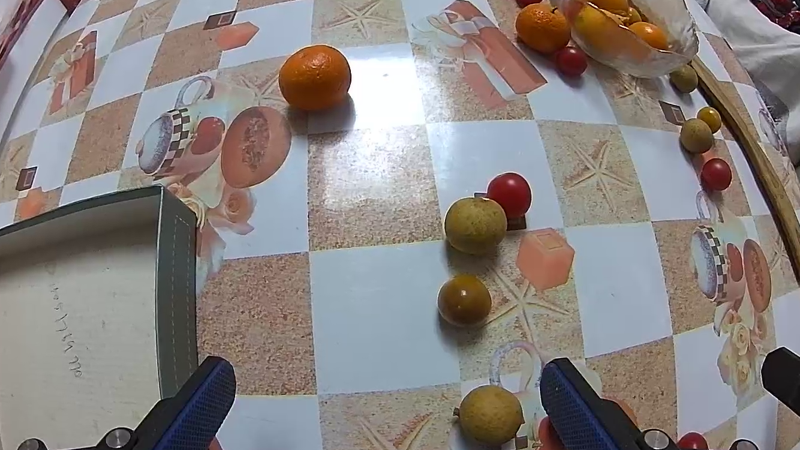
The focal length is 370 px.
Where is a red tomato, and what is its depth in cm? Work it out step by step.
Position in the image: (508, 188)
Edges: (496, 176), (527, 210)
Size in the image = sqrt((527 - 496)**2 + (210 - 176)**2) = 46 px
Real size ~ 2.1 cm
Depth = focal length * real size / size in the image = 370 * 2.1 / 46 = 16.9 cm
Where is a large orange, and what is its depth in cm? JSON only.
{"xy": [315, 74], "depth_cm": 16.6}
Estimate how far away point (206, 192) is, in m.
0.180
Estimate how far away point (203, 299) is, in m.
0.165
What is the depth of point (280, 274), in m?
0.168
